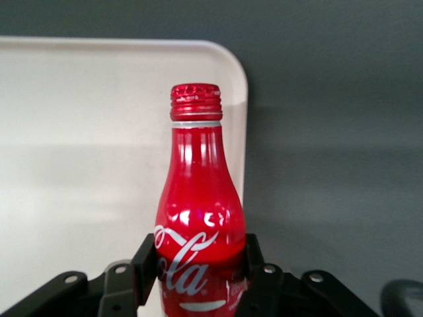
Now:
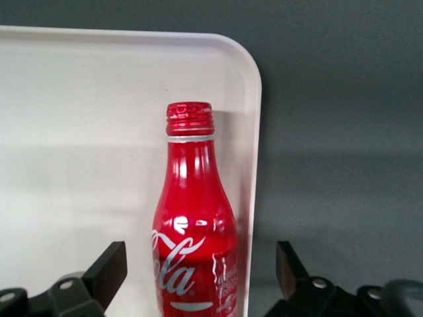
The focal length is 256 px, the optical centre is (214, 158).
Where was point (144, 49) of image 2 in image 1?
[140, 56]
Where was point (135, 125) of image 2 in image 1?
[133, 125]
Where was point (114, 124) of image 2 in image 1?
[113, 124]
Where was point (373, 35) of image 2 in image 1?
[349, 39]
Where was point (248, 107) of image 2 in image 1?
[235, 106]
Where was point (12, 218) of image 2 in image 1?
[23, 212]
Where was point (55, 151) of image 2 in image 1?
[60, 150]
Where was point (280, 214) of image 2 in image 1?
[267, 204]
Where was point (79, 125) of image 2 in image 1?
[82, 125]
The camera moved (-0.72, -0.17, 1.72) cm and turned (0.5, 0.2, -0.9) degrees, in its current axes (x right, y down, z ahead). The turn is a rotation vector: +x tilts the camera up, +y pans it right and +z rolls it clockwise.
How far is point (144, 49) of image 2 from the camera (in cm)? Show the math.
In image 1: (140, 56)
Lens distortion: small
With the camera's turn undone = (140, 56) rotated by (-0.5, -0.2, 0.9) degrees = (141, 57)
Shift in y = 57 - 49 = 8 px, too small to triangulate
Depth by eye ≈ 17.9 cm
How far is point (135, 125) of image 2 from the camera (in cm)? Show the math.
In image 1: (133, 125)
Lens distortion: small
With the camera's turn undone = (133, 125) rotated by (-0.5, -0.2, 0.9) degrees = (133, 126)
Shift in x = 133 - 135 = -2 px, too small to triangulate
Depth by eye ≈ 18.3 cm
